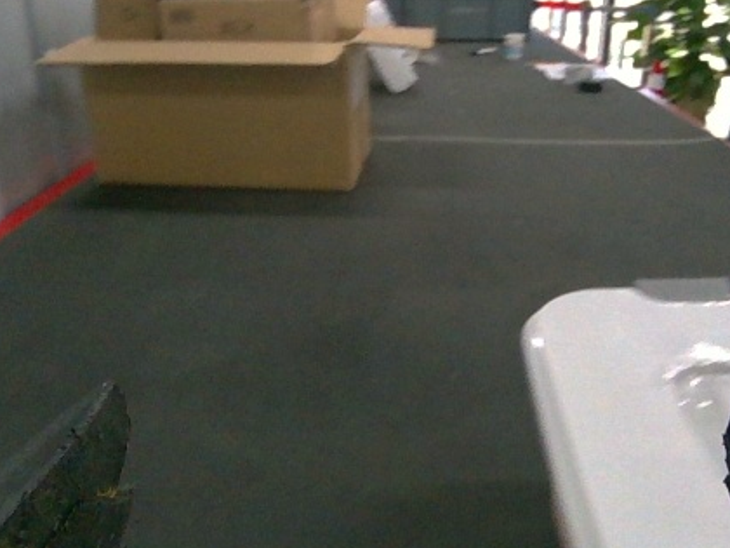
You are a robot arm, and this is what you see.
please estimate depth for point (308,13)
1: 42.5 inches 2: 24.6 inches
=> 1
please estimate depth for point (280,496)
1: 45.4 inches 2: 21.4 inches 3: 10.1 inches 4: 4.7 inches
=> 2
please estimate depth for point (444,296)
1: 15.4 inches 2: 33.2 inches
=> 2
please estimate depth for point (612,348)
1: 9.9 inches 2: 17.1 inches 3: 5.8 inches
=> 2
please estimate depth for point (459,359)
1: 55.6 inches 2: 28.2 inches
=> 2
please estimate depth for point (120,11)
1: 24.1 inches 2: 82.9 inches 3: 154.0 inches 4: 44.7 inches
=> 4
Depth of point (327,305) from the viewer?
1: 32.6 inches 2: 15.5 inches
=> 1
